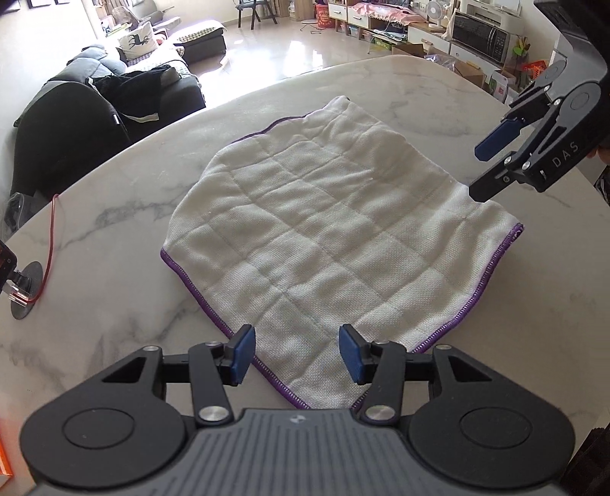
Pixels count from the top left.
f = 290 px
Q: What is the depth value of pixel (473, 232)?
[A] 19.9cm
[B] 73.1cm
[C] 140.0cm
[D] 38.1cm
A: [A] 19.9cm
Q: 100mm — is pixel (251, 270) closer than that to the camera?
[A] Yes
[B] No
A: [B] No
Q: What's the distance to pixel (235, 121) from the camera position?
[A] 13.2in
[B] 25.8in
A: [A] 13.2in
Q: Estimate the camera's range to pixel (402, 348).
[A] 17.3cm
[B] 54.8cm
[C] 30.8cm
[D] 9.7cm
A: [D] 9.7cm
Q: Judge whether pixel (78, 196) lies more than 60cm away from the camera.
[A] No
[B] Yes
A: [A] No
